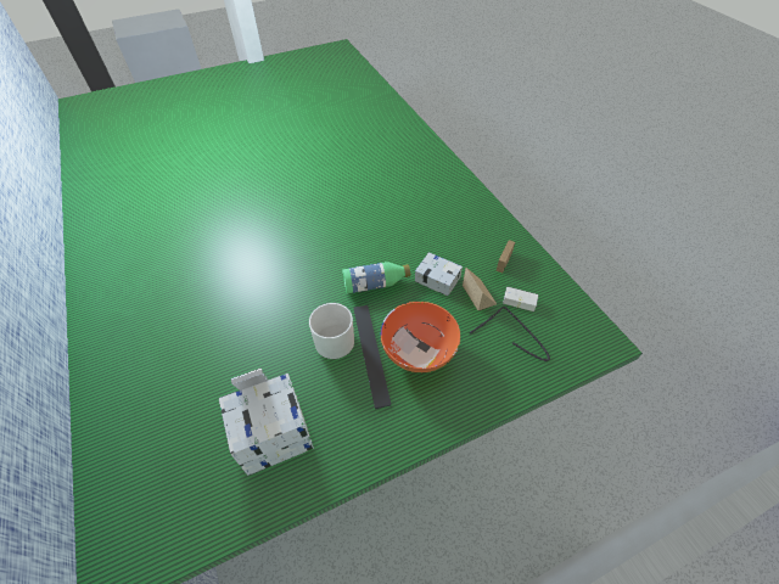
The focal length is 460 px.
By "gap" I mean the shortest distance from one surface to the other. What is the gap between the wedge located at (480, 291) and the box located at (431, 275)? 1.6 cm
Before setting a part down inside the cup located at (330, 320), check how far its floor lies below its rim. 8.0 cm
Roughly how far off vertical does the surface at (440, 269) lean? 90 degrees
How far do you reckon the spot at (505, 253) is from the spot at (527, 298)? 13.3 cm
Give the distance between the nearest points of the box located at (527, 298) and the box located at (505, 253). 6.2 cm
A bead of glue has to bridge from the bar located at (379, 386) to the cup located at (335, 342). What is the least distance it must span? 1.2 cm
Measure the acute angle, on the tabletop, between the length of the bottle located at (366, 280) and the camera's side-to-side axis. 12 degrees
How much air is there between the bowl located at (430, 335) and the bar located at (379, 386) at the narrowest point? 3.0 cm
